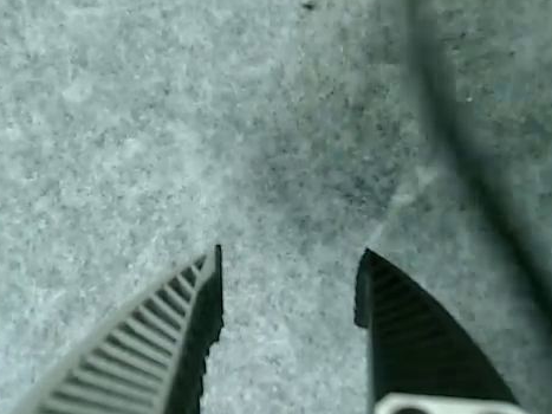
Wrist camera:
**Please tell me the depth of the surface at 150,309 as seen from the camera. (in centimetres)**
11 cm.

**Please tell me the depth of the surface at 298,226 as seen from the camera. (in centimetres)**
15 cm.

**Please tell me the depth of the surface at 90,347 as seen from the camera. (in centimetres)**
9 cm.

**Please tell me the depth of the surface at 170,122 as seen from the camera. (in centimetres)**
15 cm.

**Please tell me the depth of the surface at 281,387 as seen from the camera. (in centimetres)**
15 cm.

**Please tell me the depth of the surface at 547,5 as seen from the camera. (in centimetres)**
13 cm.

